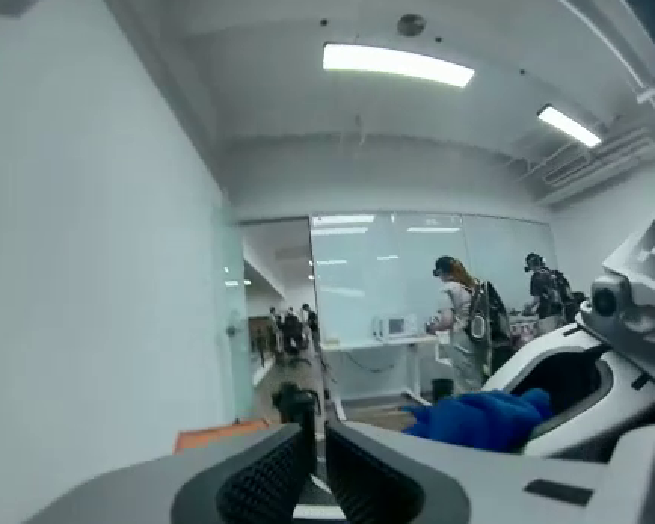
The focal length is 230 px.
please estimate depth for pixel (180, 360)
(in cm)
Looks like 115.0 centimetres.

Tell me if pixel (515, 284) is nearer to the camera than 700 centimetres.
yes

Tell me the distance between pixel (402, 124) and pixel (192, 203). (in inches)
They're about 109.6 inches apart.

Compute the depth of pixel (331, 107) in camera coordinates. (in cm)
Approximately 264.1 centimetres.

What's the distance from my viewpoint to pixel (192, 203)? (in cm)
Depth: 169.5 centimetres.

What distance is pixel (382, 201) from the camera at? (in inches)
Close to 122.9 inches.

